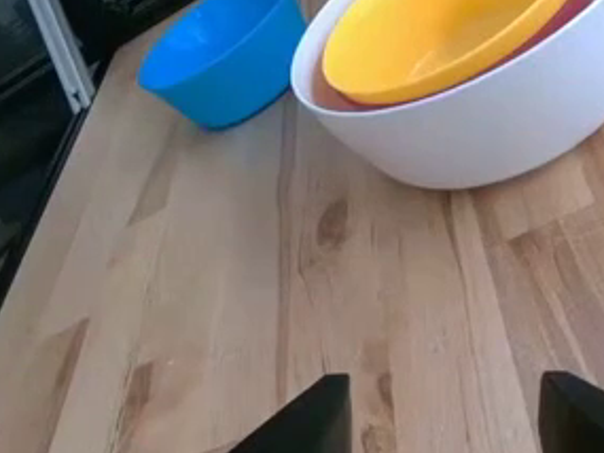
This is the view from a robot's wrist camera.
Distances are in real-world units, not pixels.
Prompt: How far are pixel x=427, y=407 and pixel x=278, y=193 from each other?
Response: Just about 174 millimeters.

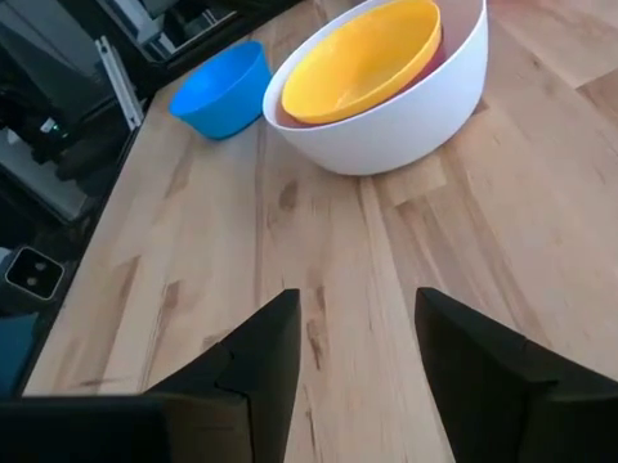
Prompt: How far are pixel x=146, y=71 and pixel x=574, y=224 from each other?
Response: Just about 679 millimeters.

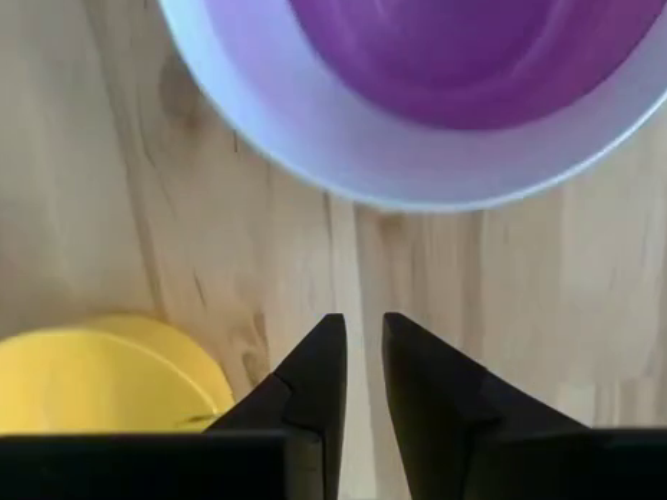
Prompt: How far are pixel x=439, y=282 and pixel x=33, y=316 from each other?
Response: Just about 186 millimeters.

